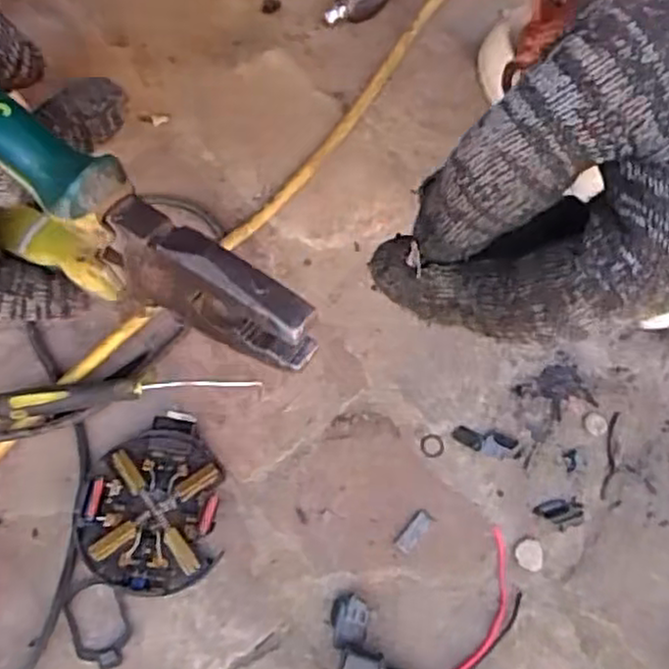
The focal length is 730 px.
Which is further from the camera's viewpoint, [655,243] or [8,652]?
[8,652]

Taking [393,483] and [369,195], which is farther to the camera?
[369,195]

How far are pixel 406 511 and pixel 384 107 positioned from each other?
0.990ft

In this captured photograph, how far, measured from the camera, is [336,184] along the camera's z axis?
0.516 meters

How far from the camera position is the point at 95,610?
0.405 meters

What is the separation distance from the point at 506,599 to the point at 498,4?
46.4cm

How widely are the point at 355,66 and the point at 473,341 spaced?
0.795ft

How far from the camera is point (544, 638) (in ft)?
1.393

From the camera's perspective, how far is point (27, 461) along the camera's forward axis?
1.424 feet

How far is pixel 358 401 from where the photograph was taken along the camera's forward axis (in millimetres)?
467

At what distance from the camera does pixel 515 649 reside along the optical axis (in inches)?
16.58

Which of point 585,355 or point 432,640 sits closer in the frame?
point 432,640

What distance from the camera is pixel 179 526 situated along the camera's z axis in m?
0.419

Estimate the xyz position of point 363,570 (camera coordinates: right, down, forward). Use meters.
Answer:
(0.017, 0.137, 0.430)

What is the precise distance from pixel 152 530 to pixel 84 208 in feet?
0.849

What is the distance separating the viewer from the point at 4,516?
0.420 m

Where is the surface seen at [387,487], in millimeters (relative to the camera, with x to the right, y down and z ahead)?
(32, 92, 447)

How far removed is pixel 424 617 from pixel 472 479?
0.278ft

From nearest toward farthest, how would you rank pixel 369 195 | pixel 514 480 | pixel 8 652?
1. pixel 8 652
2. pixel 514 480
3. pixel 369 195

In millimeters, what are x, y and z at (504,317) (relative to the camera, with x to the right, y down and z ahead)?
(44, -4, 189)

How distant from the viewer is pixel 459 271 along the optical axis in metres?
0.194

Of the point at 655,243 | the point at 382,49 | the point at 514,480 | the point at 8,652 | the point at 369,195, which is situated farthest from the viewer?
the point at 382,49

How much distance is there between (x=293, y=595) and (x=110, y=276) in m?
0.262
